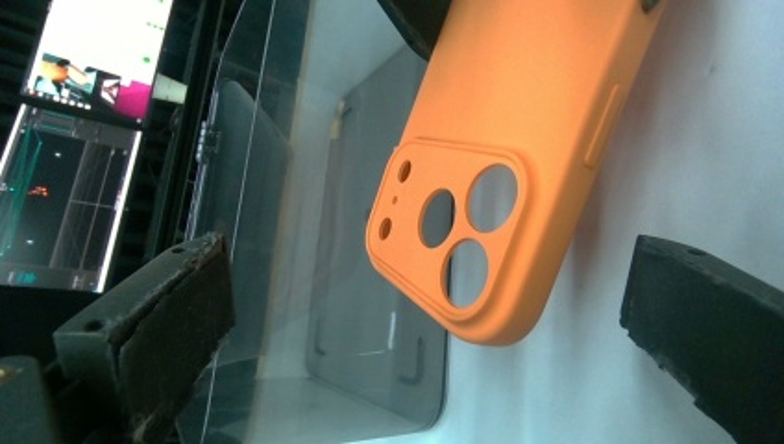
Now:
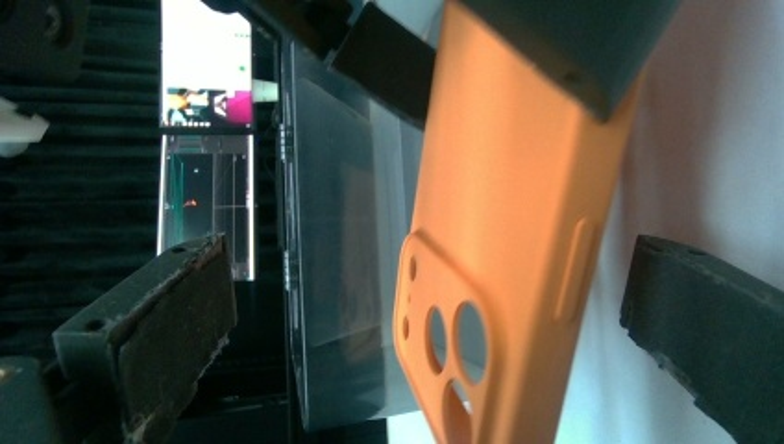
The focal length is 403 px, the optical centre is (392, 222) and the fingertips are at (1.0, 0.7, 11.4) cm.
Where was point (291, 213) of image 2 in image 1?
[193, 218]
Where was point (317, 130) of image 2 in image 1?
[239, 138]
